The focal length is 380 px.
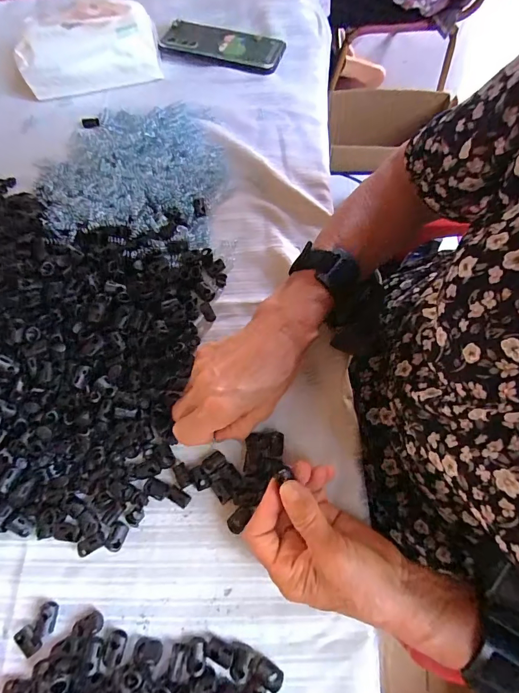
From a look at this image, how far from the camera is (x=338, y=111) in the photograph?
922mm

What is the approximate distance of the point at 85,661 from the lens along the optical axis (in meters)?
0.300

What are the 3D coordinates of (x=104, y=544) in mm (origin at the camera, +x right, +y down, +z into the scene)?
(-125, 157, 321)

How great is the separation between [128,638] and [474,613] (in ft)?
0.821

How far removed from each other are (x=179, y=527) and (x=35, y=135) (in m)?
0.488

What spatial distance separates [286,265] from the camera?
1.247ft

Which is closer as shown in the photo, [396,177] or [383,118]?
[396,177]

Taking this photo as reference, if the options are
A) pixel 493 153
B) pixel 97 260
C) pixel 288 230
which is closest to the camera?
pixel 493 153

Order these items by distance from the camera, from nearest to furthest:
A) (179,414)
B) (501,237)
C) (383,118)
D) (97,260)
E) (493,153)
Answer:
(501,237)
(493,153)
(179,414)
(97,260)
(383,118)

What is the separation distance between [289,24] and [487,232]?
1.549 feet

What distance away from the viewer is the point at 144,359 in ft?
1.143

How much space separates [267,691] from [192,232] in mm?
393

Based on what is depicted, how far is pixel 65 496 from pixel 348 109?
3.312 feet

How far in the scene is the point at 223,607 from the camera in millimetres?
307

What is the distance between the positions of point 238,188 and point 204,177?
0.041 metres

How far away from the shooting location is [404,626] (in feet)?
0.816

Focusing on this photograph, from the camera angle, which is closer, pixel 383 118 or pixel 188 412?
pixel 188 412

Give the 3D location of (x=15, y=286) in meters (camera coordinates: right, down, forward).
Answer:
(-0.214, -0.054, 0.337)

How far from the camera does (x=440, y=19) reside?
795 millimetres

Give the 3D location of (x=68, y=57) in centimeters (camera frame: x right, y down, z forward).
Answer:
(-22.9, -34.9, 44.3)

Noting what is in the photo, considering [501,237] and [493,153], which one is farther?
[493,153]

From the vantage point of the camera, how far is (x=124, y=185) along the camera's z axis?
1.277 ft

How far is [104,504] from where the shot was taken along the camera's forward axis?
1.087 feet
